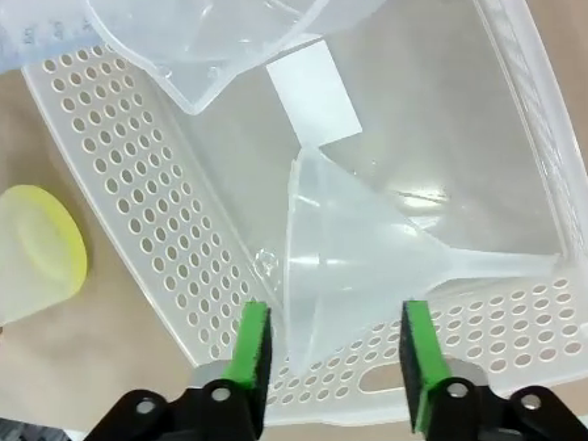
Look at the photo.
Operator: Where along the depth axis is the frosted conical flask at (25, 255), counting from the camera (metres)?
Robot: About 0.31 metres.
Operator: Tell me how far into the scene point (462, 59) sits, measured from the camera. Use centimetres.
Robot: About 21 centimetres.
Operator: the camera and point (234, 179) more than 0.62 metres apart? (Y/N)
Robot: N.
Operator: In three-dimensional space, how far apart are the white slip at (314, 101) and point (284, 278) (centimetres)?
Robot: About 12 centimetres.
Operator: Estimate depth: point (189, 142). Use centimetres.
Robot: About 29 centimetres.
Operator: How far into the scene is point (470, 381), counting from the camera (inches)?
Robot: About 4 inches.
